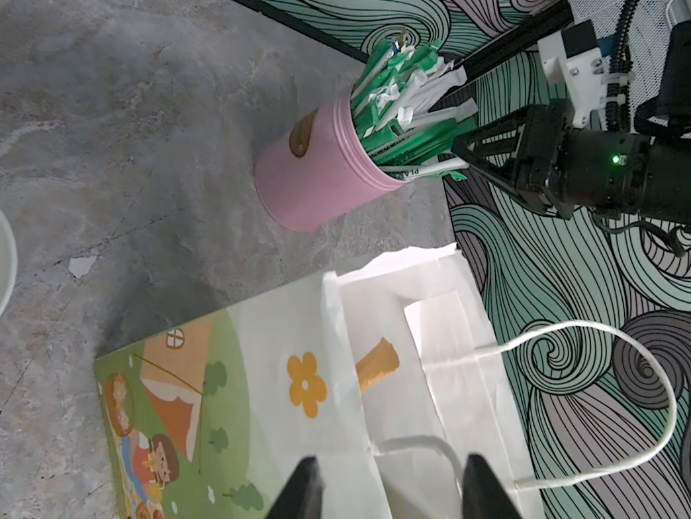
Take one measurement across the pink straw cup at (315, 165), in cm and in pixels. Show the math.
Actual size ≈ 9.5 cm
Endpoints: (293, 129), (346, 213)
Apparent size = sqrt((346 - 293)^2 + (213 - 129)^2) = 99 px
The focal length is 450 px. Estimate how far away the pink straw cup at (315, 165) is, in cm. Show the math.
Depth = focal length * actual size / apparent size = 450 * 9.5 / 99 = 43.2 cm
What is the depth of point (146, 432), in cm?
28.5
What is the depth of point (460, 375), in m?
0.277
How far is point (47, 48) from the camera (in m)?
0.375
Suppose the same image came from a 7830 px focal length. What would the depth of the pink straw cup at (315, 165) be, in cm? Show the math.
Depth = focal length * actual size / apparent size = 7830 * 9.5 / 99 = 751.4 cm
